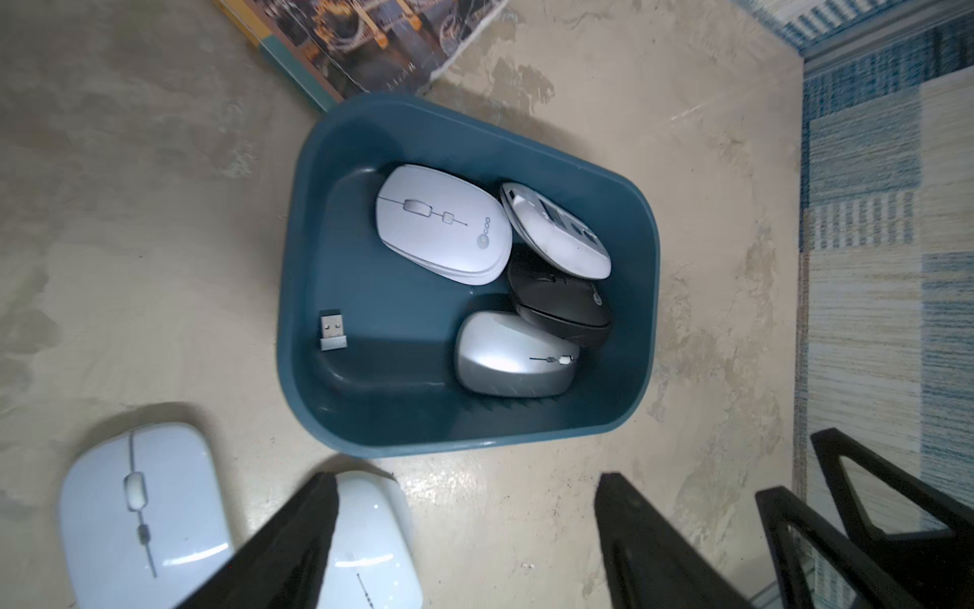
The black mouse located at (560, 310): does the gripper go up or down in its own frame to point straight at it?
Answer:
down
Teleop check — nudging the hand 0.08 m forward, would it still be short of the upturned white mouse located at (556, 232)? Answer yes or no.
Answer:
yes
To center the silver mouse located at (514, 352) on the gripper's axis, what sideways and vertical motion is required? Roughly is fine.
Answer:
right: 0.03 m, down: 0.05 m
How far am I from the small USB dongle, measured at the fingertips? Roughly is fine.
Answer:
approximately 0.14 m
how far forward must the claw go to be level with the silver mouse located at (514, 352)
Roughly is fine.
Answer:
approximately 0.13 m
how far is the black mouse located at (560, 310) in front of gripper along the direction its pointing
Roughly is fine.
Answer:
approximately 0.14 m
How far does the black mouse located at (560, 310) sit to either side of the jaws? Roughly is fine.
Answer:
right: 0.06 m
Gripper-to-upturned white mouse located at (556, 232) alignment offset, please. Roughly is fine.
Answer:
right: 0.06 m, up: 0.02 m
